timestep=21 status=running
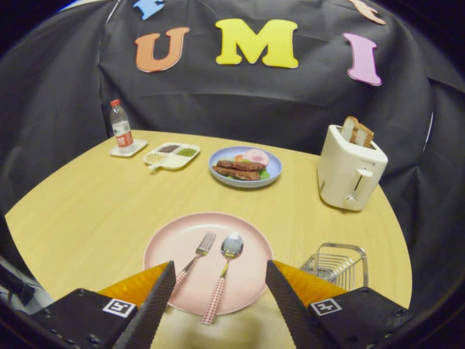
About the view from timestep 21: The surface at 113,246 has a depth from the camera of 25.1 cm.
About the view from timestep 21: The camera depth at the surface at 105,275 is 19.4 cm.
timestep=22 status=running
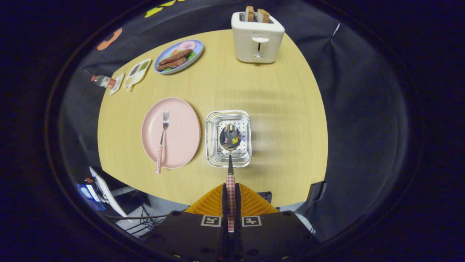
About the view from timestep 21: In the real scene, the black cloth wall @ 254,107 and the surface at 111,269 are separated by 76.8 cm, point to point.
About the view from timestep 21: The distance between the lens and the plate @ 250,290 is 20.3 cm.
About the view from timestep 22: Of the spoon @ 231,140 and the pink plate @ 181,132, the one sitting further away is the pink plate.
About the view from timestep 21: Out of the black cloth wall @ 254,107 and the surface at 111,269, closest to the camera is the surface at 111,269.
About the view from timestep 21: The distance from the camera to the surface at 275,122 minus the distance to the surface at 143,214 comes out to 38.5 cm.
